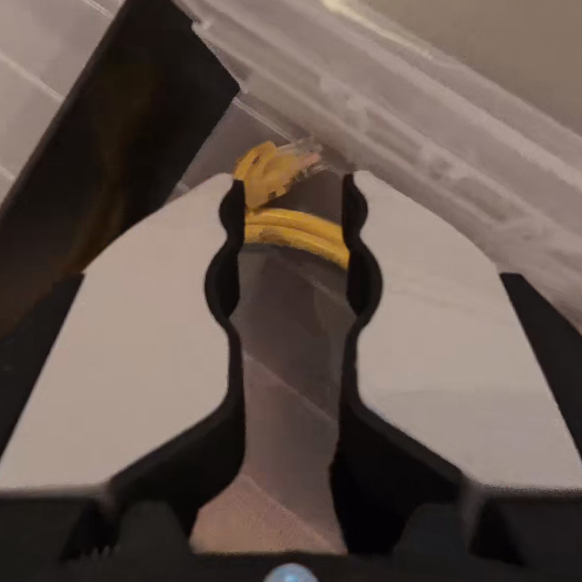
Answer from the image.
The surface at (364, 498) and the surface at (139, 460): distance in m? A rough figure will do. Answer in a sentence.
The surface at (364, 498) and the surface at (139, 460) sit about 0.13 m from each other.
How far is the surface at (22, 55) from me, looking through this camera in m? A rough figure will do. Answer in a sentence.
The picture puts the surface at (22, 55) at a depth of 0.19 m.
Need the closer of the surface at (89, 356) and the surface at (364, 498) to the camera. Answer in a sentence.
Of the surface at (364, 498) and the surface at (89, 356), the one nearer the lens is the surface at (89, 356).
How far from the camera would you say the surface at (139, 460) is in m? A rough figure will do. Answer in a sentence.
The camera sees the surface at (139, 460) at a depth of 0.07 m.
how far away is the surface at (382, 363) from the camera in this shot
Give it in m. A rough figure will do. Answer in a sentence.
The picture puts the surface at (382, 363) at a depth of 0.08 m.
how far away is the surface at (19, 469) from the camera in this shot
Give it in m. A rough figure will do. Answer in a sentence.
In this image, the depth of the surface at (19, 469) is roughly 0.07 m.
